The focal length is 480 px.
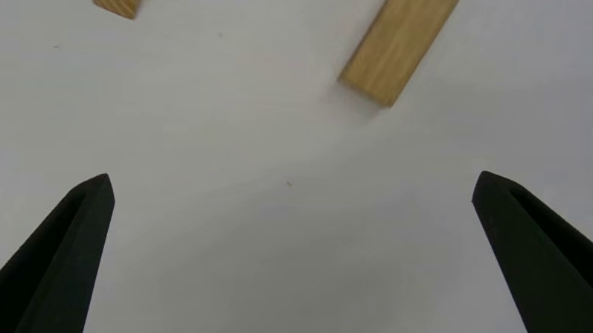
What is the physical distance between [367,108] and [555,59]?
0.331 ft

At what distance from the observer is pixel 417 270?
278 mm

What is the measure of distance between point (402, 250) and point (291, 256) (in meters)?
0.064

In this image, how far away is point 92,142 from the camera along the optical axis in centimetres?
26.9

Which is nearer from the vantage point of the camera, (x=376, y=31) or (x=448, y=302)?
(x=376, y=31)

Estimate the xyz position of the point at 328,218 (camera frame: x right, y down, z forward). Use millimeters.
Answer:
(18, 30, 274)

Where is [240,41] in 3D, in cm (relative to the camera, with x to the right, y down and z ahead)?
(-3.1, -6.7, 26.4)

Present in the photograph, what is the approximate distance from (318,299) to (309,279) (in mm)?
13

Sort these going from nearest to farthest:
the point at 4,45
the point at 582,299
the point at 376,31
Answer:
the point at 582,299 → the point at 376,31 → the point at 4,45

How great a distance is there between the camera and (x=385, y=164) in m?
0.271

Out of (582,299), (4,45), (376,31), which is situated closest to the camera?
(582,299)

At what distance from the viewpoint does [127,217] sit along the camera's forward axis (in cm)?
27.3

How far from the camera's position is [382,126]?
269 mm

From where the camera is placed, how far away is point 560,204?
27.5 centimetres

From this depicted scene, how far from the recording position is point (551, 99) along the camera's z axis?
0.269 metres

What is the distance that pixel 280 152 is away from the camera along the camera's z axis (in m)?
0.270

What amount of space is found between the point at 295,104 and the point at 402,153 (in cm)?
6.5

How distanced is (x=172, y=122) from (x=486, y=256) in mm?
194

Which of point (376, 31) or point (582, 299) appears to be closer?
point (582, 299)

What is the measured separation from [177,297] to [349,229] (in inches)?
4.33

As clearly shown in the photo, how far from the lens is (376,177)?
0.893 ft

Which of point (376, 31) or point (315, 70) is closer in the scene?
point (376, 31)

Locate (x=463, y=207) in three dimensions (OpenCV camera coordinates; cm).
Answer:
(9.3, 2.3, 27.4)
